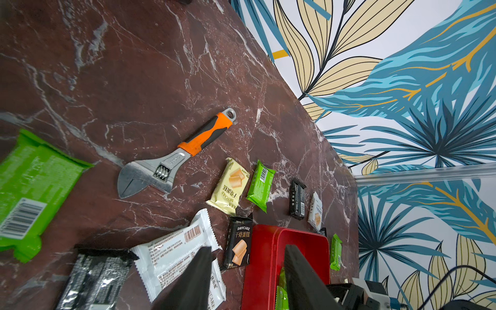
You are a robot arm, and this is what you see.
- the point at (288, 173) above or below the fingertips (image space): above
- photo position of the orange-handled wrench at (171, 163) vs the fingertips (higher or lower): higher
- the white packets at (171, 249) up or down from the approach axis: down
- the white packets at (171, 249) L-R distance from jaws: left by 0.09 metres
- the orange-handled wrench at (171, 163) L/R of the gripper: left
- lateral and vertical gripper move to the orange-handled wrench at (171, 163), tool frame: left by 0.10 metres / down by 0.02 metres
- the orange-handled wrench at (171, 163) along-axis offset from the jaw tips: 0.13 metres
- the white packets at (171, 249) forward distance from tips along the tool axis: 0.07 metres
